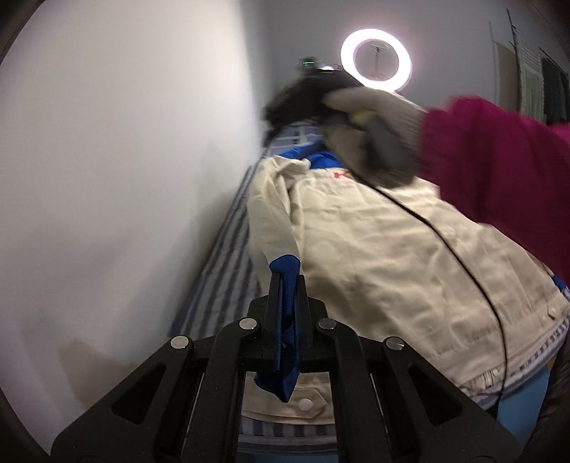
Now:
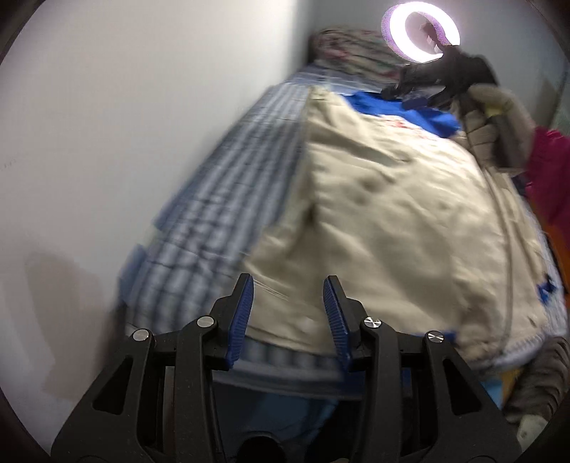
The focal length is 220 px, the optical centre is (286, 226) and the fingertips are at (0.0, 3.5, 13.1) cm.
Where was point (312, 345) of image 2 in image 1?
[313, 419]
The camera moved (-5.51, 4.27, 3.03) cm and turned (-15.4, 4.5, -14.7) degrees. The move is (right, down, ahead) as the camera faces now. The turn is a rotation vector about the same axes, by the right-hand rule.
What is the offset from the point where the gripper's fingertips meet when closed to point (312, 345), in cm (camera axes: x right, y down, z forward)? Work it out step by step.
Same point in image 1: (313, 419)
Lens distortion: too large to triangulate
Depth by eye: about 17.9 cm
Right of the camera: about 2.4 cm
Down from the camera: about 10.9 cm
Offset = (right, down, depth) - fingertips = (2.4, 10.9, 17.9) - (0.0, 3.5, 13.1) = (2.4, 7.4, 4.8) cm
Is that point where the fingertips would close? no
